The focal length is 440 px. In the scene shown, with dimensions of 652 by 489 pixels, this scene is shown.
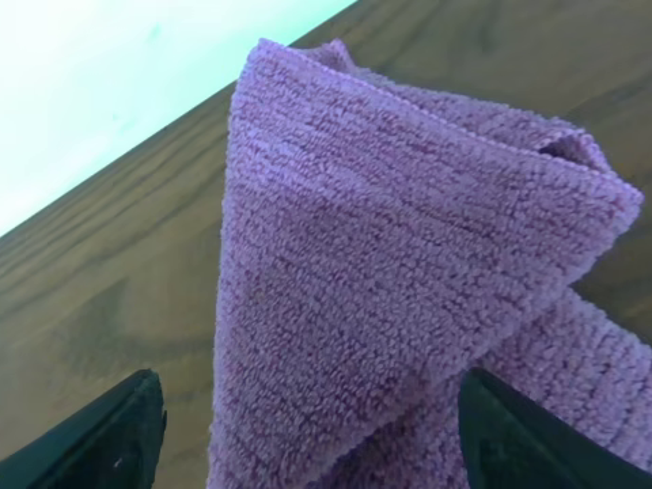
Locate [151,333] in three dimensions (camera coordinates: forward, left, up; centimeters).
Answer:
(16.1, 6.5, -3.3)

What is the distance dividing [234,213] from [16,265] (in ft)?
0.444

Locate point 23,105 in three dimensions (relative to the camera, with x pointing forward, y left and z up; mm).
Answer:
(185, 133, 61)

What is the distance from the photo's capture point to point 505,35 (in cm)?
15.7

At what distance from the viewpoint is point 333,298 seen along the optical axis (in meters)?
0.115

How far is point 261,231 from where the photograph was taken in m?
0.126

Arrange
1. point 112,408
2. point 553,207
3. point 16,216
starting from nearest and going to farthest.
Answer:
point 112,408 < point 553,207 < point 16,216

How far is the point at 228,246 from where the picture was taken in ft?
0.428

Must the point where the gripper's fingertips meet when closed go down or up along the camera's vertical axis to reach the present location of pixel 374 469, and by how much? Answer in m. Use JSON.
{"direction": "down", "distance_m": 0.020}

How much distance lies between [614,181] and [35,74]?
0.691 feet

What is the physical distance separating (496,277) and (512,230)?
0.47 inches

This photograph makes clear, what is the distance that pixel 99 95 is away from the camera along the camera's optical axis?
7.66 inches

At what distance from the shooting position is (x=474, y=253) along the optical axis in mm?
108

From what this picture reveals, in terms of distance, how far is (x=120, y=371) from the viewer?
0.159 m

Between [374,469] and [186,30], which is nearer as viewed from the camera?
[374,469]

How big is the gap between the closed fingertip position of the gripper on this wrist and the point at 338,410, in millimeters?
15

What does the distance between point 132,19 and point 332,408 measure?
0.564 feet

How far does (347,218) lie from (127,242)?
0.108 m

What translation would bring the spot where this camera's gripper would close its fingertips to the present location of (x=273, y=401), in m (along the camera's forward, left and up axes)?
(0.016, 0.008, -0.005)

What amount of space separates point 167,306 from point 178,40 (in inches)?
4.61

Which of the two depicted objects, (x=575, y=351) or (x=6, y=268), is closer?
(x=575, y=351)

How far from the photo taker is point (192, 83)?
0.204 metres

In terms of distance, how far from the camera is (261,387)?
113 millimetres

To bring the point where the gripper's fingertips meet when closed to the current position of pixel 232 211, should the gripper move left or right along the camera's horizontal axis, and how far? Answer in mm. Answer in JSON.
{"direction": "left", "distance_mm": 23}

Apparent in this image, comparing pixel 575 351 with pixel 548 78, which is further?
pixel 548 78

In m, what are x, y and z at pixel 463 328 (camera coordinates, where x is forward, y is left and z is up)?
(0.105, -0.032, -0.020)

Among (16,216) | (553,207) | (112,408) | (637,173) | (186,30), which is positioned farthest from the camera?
(16,216)
